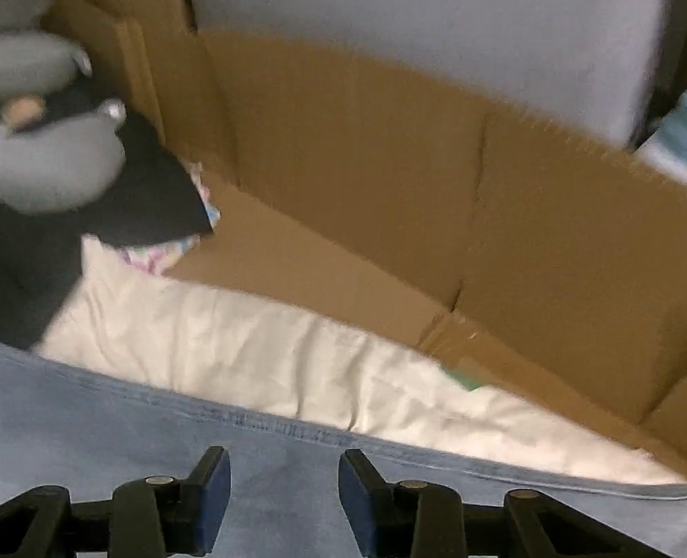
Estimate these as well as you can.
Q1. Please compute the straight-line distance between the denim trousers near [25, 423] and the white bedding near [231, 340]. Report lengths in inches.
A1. 7.8 inches

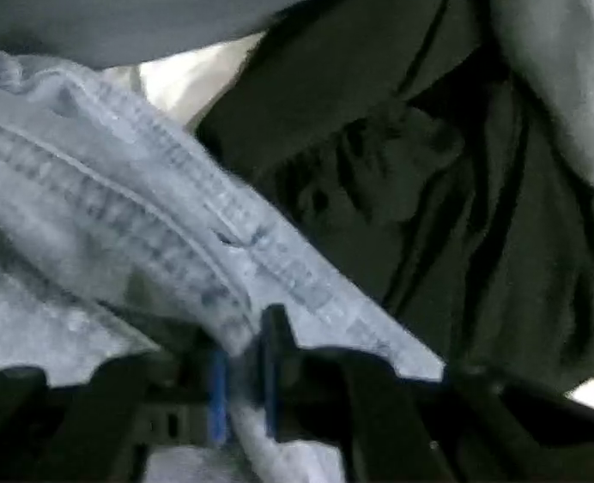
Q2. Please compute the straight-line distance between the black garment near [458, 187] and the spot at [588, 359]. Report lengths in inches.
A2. 5.0 inches

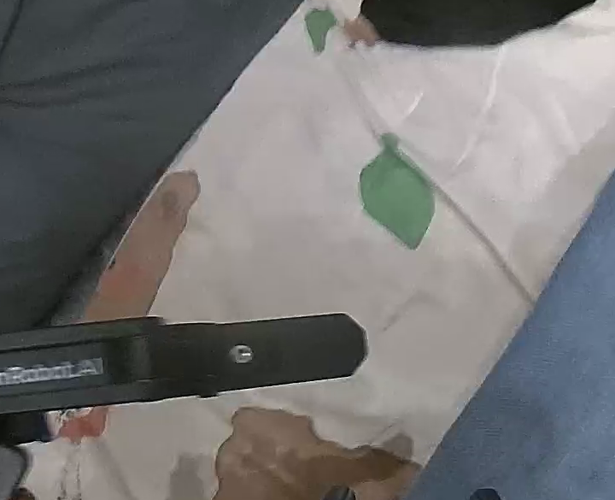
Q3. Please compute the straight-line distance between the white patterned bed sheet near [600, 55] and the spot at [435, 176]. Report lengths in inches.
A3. 4.2 inches

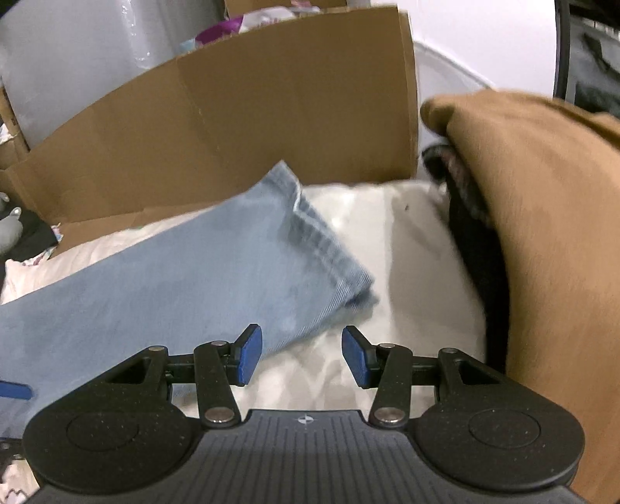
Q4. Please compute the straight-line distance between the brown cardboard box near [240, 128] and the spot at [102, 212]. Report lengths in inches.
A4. 15.1 inches

